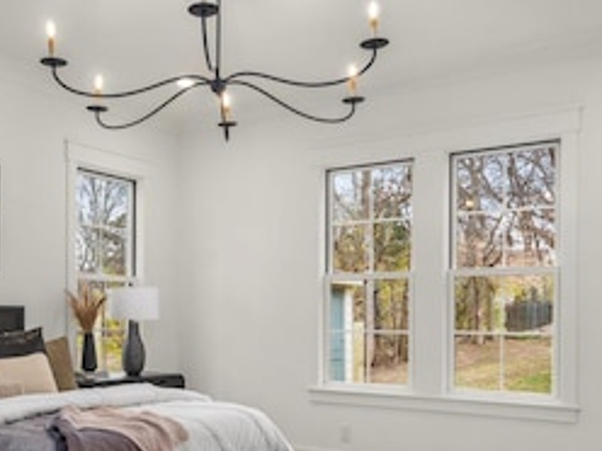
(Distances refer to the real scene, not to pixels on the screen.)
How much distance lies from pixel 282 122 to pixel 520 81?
1.65 meters

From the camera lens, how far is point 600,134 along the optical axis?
471cm

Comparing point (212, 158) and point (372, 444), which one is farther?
point (212, 158)

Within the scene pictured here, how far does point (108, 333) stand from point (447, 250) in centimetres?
243

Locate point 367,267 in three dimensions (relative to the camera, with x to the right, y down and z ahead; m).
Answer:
(0.44, 0.31, 5.48)

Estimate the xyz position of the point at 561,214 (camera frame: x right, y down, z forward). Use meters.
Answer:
(1.50, -0.04, 4.80)

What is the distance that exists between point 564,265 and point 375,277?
1231 mm

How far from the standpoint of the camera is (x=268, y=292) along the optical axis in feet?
18.9

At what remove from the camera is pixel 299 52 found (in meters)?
4.71

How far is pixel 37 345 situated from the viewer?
4.12 m

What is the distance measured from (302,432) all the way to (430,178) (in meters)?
1.98

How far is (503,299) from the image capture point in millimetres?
4969

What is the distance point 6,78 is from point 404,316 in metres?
3.01

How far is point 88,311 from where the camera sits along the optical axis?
5058 millimetres

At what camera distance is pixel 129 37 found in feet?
14.5

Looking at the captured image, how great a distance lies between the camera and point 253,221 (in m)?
5.86

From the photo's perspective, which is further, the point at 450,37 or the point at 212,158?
the point at 212,158

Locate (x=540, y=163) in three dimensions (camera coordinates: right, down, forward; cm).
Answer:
(141, -35, 497)

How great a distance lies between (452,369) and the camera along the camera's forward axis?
5.06m

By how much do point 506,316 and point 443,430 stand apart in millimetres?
819

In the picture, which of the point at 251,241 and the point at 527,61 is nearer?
the point at 527,61
